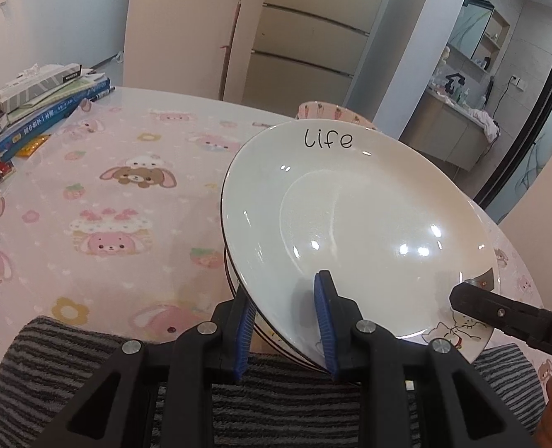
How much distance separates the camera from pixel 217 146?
338mm

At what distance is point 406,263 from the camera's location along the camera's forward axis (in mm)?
157

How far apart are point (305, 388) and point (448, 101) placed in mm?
1671

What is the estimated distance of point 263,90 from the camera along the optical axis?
43.92 inches

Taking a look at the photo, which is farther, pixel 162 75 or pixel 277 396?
pixel 162 75

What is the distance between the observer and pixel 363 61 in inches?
56.24

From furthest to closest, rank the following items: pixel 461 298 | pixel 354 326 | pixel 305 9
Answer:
pixel 305 9
pixel 461 298
pixel 354 326

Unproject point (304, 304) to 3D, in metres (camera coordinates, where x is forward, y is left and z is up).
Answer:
(0.117, -0.014, -0.038)

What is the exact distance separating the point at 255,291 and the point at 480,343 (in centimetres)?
13.4

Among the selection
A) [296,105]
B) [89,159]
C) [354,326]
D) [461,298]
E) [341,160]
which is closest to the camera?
[354,326]

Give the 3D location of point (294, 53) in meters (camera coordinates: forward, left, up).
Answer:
(0.982, -0.078, 0.783)

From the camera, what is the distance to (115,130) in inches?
12.19

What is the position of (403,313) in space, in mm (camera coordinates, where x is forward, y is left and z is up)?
(135, -77, -55)

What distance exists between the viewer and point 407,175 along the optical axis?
0.646 feet

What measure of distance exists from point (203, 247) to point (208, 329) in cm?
15.3

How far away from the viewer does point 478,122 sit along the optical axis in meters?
1.258

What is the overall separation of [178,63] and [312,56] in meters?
0.929

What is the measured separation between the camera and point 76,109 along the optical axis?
30.8 cm

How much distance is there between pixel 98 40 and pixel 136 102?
3.246 meters

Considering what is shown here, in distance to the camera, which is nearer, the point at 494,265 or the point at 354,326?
the point at 354,326

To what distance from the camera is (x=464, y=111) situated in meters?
1.243

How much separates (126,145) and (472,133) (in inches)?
78.06
